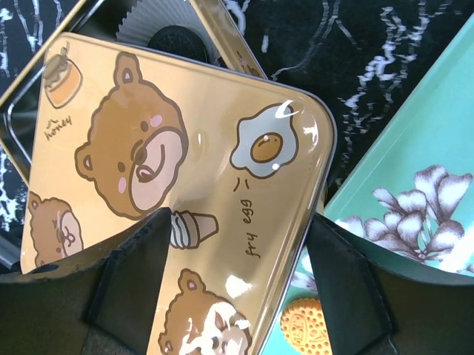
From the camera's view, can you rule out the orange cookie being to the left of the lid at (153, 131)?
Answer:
yes
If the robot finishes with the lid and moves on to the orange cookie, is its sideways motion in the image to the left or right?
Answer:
right
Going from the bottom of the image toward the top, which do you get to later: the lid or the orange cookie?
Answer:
the lid
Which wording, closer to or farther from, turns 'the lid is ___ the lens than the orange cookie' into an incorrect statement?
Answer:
farther from
